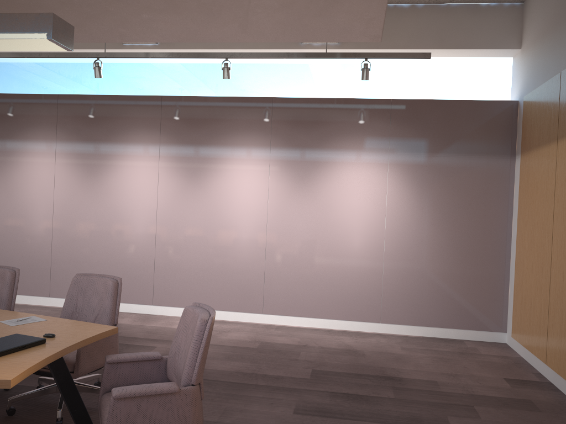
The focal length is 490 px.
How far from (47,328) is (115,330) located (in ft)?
1.32

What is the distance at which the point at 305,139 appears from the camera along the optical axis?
6.49 meters

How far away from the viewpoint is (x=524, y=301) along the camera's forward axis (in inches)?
219

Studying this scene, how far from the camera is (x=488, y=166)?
20.2 feet

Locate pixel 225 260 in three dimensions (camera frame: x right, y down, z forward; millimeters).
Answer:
(-777, 664, 6656)

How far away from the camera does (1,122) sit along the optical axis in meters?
7.13

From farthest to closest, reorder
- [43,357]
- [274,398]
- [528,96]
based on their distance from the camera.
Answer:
[528,96] > [274,398] > [43,357]

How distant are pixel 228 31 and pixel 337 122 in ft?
8.11

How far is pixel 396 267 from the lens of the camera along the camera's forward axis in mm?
6332

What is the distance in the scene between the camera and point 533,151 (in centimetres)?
549

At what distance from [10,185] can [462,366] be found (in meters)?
6.48

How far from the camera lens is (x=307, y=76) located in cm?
682

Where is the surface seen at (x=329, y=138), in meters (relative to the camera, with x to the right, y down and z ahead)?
(0.61, -0.97, 6.45)

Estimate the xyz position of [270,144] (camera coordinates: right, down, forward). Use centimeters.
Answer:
(-17, -91, 656)

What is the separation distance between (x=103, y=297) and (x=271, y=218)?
3.04 m

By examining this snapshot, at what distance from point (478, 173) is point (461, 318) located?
1859 millimetres

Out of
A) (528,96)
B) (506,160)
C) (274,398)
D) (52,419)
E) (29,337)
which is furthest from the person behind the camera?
(506,160)

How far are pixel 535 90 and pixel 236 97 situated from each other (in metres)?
3.65

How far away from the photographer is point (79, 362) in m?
3.39

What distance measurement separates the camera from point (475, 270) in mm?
6191

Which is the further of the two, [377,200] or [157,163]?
[157,163]

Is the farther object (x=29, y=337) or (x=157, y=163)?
(x=157, y=163)
